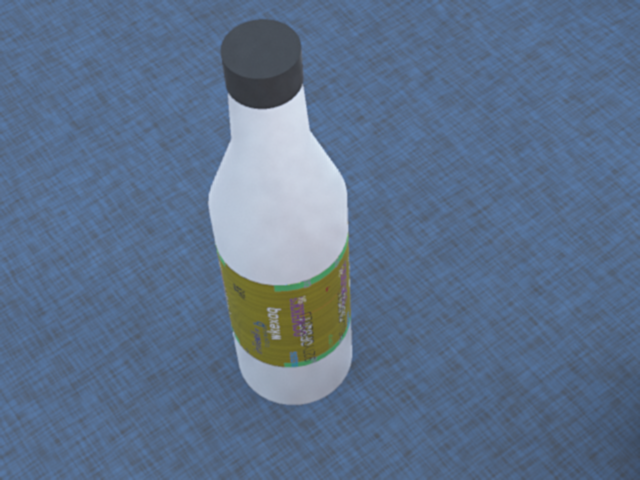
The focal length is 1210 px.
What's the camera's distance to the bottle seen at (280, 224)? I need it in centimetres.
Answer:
Looking through the camera, the bottle seen at (280, 224) is about 49.5 centimetres away.
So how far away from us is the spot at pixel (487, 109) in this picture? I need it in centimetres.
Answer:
The distance between the lens and the spot at pixel (487, 109) is 72.5 centimetres.
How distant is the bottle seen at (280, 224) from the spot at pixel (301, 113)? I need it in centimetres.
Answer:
A string stretched from the spot at pixel (301, 113) to the bottle seen at (280, 224) would measure 5.3 centimetres.
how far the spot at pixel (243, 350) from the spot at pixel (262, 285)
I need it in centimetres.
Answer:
The spot at pixel (243, 350) and the spot at pixel (262, 285) sit about 7.8 centimetres from each other.
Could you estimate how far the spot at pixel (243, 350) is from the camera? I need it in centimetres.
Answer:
The estimated depth of the spot at pixel (243, 350) from the camera is 59.4 centimetres.
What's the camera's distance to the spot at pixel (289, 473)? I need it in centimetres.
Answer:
The camera is separated from the spot at pixel (289, 473) by 59.7 centimetres.
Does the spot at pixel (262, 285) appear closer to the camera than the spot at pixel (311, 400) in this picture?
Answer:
yep
